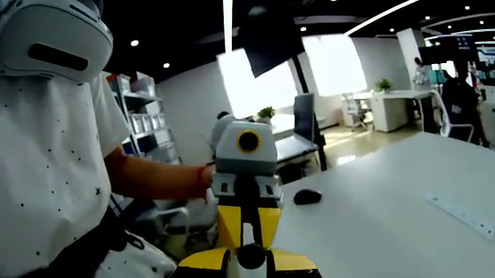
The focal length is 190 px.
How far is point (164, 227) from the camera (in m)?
1.500
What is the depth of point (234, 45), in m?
4.056
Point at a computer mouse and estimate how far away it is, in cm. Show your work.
Location: (308, 197)
Endpoints: (293, 197), (321, 197)
Span in pixels = 321 - 293 = 28 px
Real span ≈ 9.7 cm
Distance = focal length * real span / span in pixels = 190 * 9.7 / 28 = 65.8 cm
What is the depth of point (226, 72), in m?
4.237
